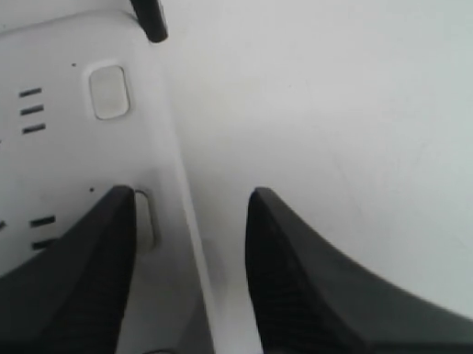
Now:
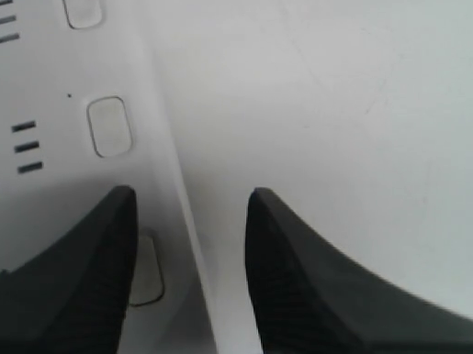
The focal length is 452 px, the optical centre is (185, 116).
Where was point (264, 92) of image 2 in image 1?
hidden
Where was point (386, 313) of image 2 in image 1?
on the gripper
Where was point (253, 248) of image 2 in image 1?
on the gripper
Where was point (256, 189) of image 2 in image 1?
on the gripper
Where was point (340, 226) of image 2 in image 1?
out of view
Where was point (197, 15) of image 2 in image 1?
hidden
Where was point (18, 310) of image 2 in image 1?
on the gripper
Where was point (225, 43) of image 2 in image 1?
hidden
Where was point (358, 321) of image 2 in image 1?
on the gripper
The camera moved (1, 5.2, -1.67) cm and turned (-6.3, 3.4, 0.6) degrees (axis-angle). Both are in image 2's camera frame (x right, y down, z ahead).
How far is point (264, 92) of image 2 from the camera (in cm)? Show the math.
Same point in image 1: hidden, so can't triangulate
Estimated depth ≈ 15.8 cm
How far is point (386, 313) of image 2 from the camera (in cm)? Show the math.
Same point in image 1: it moves with the camera, so can't triangulate
Estimated depth ≈ 6.4 cm
